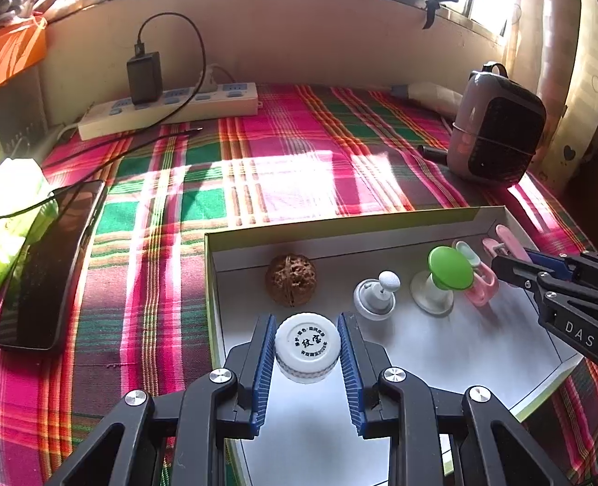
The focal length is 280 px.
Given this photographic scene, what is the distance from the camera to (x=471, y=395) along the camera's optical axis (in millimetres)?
60

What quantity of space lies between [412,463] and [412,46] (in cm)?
59.3

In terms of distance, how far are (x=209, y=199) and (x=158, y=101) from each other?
0.211m

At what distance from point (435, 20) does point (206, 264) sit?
589 millimetres

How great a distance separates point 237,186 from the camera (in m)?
0.233

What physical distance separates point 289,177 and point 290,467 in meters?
0.220

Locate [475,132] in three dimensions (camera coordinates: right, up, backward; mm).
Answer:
(183, 116, -239)

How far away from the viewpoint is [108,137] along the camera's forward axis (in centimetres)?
29.3

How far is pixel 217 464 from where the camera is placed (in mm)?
48

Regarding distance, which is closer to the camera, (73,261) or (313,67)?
(73,261)

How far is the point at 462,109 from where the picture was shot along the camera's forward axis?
24.3 cm

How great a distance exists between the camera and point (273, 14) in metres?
0.344

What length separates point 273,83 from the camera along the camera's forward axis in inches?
17.19

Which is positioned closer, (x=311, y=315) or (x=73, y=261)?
(x=311, y=315)

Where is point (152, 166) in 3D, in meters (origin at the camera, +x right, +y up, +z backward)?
(-0.145, 0.076, -0.248)

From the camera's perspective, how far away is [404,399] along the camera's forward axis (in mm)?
64

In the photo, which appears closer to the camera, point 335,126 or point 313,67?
point 335,126

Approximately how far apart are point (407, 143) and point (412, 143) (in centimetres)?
1.0

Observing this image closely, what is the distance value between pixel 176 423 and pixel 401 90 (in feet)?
1.805

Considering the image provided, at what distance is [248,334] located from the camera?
0.485ft

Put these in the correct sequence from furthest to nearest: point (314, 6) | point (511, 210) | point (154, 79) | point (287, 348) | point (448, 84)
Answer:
point (448, 84)
point (314, 6)
point (154, 79)
point (511, 210)
point (287, 348)

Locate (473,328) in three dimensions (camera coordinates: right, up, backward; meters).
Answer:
(0.119, -0.058, -0.161)

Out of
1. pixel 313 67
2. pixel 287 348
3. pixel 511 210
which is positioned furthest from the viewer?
pixel 313 67
